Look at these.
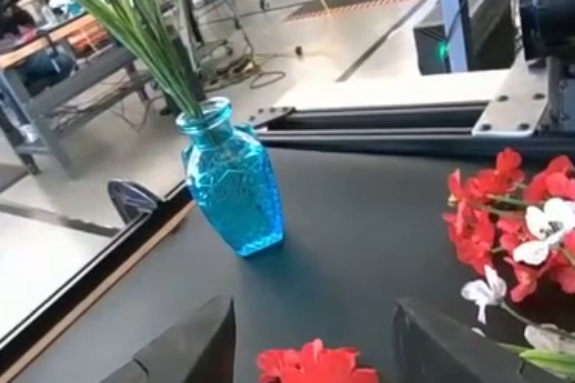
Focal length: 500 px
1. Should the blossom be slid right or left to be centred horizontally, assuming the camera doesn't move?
left
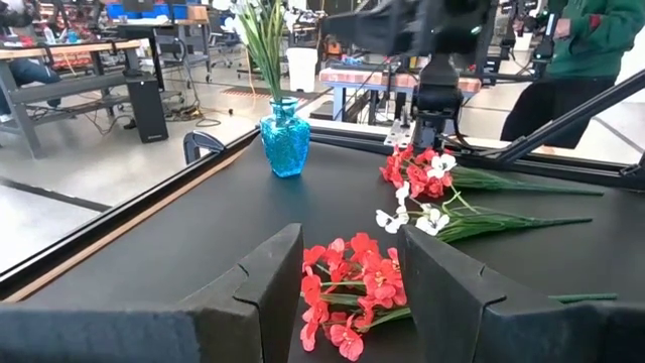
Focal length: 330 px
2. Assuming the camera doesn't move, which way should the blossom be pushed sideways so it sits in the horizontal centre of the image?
left
